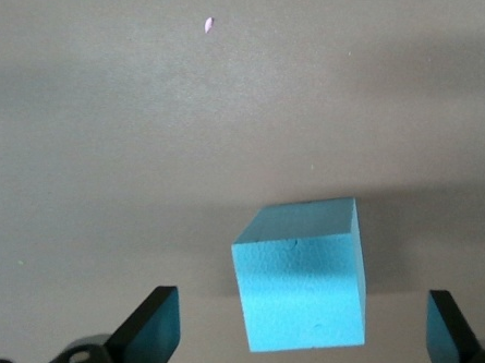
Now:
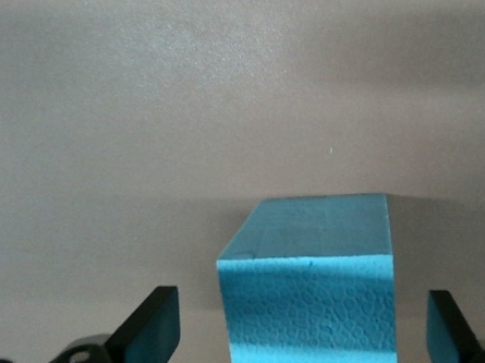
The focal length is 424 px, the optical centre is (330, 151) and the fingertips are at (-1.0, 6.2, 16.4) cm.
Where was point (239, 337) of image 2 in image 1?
[249, 299]
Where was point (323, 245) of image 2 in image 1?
[305, 231]
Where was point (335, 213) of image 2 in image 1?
[316, 211]
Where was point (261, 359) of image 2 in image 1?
[265, 315]
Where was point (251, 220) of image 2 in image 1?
[254, 220]
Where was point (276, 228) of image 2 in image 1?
[273, 223]
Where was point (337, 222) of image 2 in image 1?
[317, 217]
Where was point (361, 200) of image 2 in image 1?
[336, 202]
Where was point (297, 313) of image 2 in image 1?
[289, 279]
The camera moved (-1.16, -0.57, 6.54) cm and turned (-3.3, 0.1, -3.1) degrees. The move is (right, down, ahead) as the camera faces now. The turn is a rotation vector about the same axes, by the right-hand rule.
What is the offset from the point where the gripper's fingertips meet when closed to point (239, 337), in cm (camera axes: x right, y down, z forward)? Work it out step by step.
In image 1: (249, 299)
Lens distortion: small
Without the rotation = (249, 299) rotated by (3.3, -0.1, 3.1) degrees = (243, 268)
Parallax in y = 268 - 337 = -69 px
Pixels from centre = 268 - 151 = 117 px
Depth = (focal length * move down - pixels from centre * move ahead) / parallax = (424 * (-0.57) - 117 * 6.54) / (-69) = (-241.68 - 765.18) / (-69) = -1006.86 / (-69) = 14.6 cm
Right of the camera = (x - centre x) * depth / focal length = (239 - 330) * 14.6 / 424 = -3.1 cm
Down from the camera = (y - centre y) * depth / focal length = (337 - 151) * 14.6 / 424 = 6.4 cm
From the fingertips = (right, down, depth) - fingertips = (-3.1, 6.4, 14.6) - (-1.0, 6.2, 16.4) = (-2.1, 0.2, -1.8) cm
Between the fingers? maybe
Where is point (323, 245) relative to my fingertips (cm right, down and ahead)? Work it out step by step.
In image 1: (305, 231)
Lens distortion: small
Without the rotation = (305, 231) rotated by (3.3, -0.1, 3.1) degrees = (301, 205)
Parallax in y = 205 - 245 = -40 px
Pixels from centre = 205 - 151 = 54 px
Depth = (focal length * move down - pixels from centre * move ahead) / parallax = (424 * (-0.57) - 54 * 6.54) / (-40) = (-241.68 - 353.16) / (-40) = -594.84 / (-40) = 14.9 cm
Right of the camera = (x - centre x) * depth / focal length = (323 - 330) * 14.9 / 424 = -0.2 cm
Down from the camera = (y - centre y) * depth / focal length = (245 - 151) * 14.9 / 424 = 3.3 cm
From the fingertips = (right, down, depth) - fingertips = (-0.2, 3.3, 14.9) - (-1.0, 6.2, 16.4) = (0.8, -2.9, -1.5) cm
Between the fingers? no
